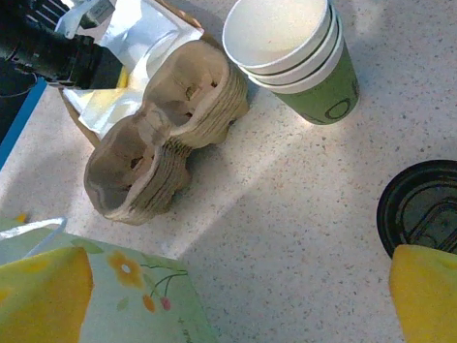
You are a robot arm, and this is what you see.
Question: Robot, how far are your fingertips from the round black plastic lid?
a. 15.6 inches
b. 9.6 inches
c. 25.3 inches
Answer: b. 9.6 inches

